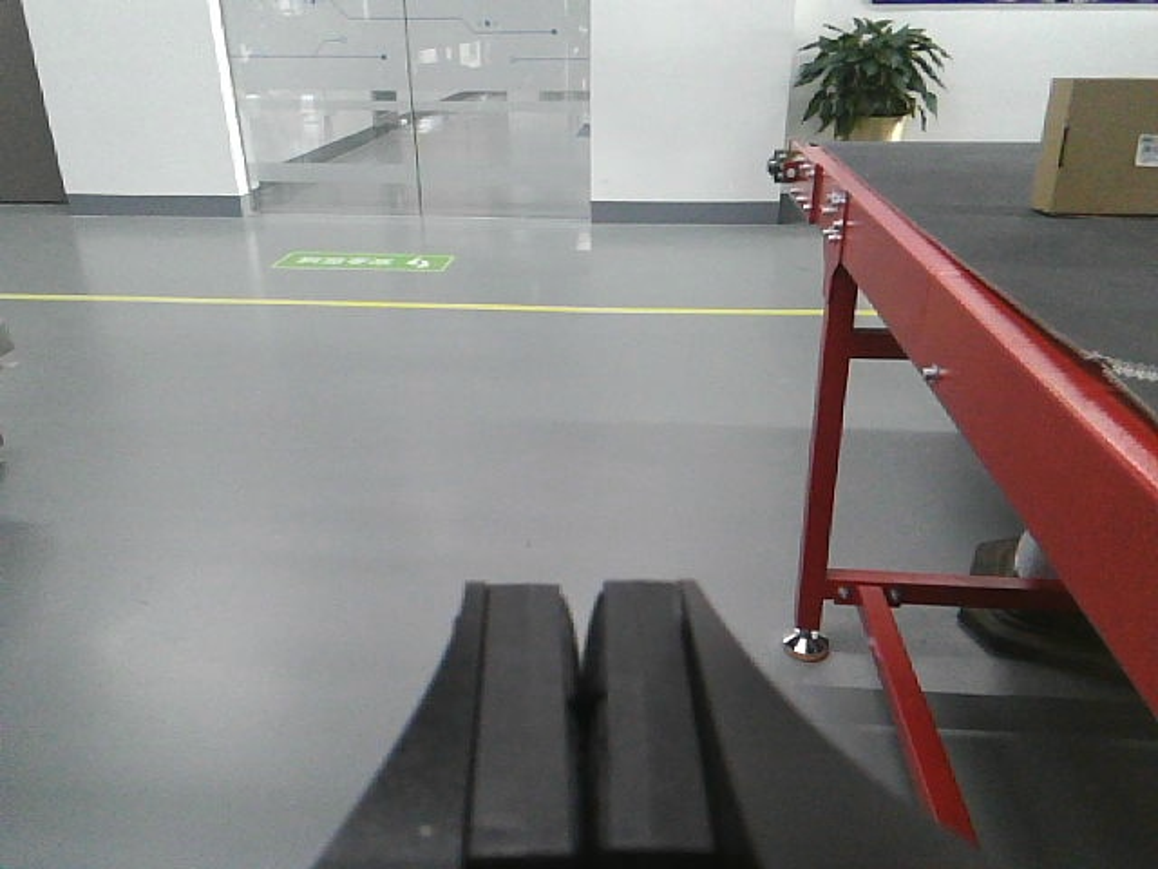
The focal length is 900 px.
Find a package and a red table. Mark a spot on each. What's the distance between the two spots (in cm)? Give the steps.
Package: at (1093, 147), depth ≈ 105.0 cm
Red table: at (977, 343), depth ≈ 75.2 cm
Gap in the image plane ≈ 36.1 cm
Depth gap = 105.0 − 75.2 = 29.8 cm
Distance = √(gap in the image plane² + depth gap²) = √(36.1² + 29.8²) = 46.8 cm
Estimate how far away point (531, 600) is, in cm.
11.2
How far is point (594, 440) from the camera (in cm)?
222.9
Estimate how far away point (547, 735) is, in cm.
9.1
